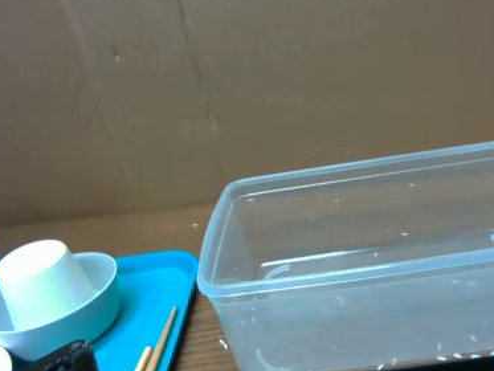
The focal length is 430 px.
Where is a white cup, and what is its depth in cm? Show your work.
Position in the image: (44, 284)
Endpoints: (23, 247), (58, 317)
Apparent size = √((58 − 23)² + (317 − 247)²) = 78 px
Actual size ≈ 7.1 cm
Depth = focal length × actual size ÷ apparent size = 430 × 7.1 ÷ 78 = 39.1 cm
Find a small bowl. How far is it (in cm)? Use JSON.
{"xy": [32, 342], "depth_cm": 35.1}
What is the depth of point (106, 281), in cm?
43.2
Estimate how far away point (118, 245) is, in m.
0.567
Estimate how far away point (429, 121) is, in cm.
58.5
